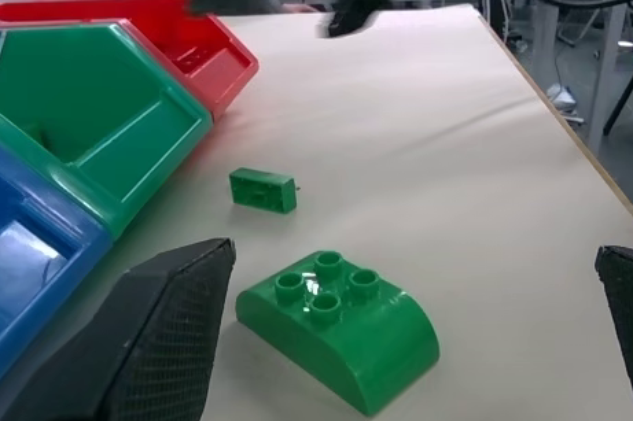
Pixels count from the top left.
width of the small green block at (258, 189) = 1.7 centimeters.
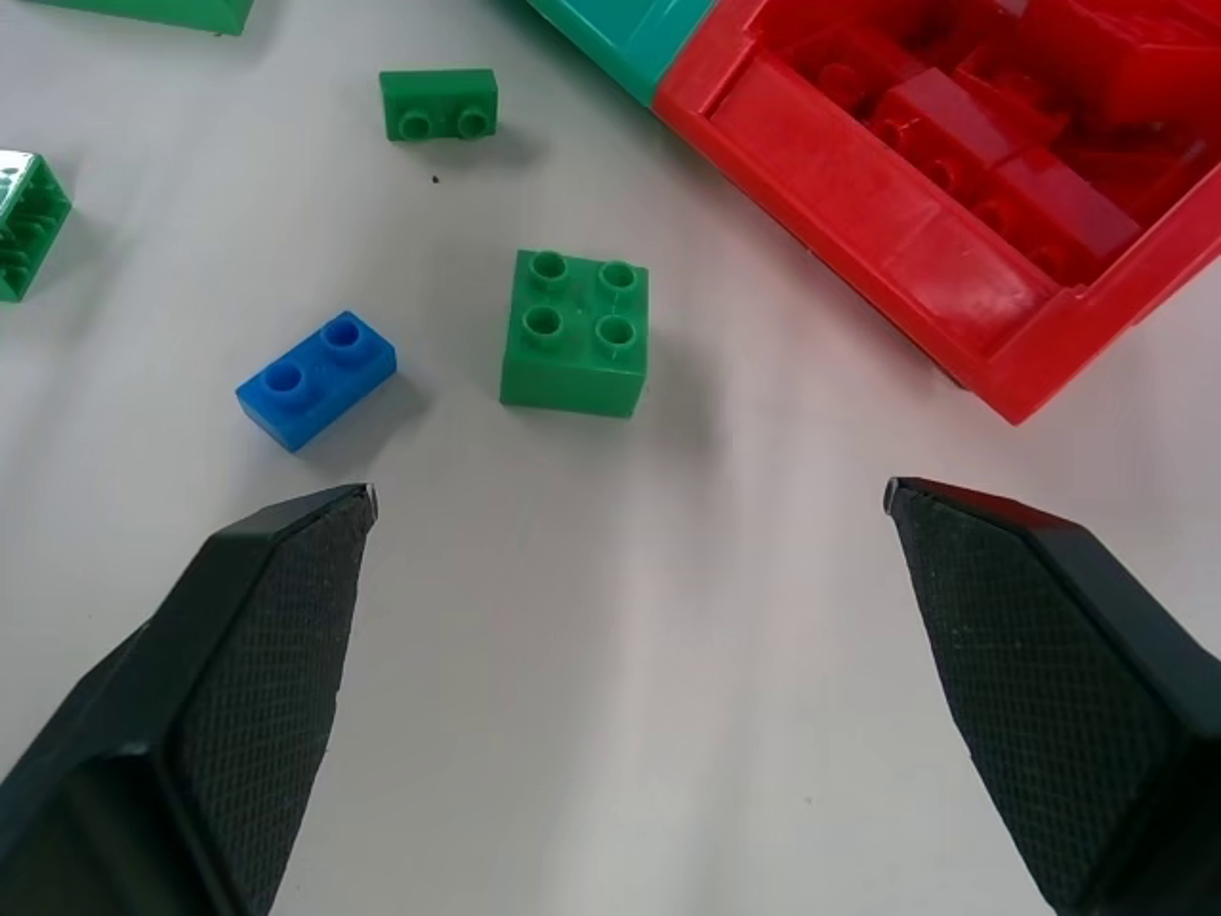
width of the small blue studded plastic brick = 1.8 centimeters.
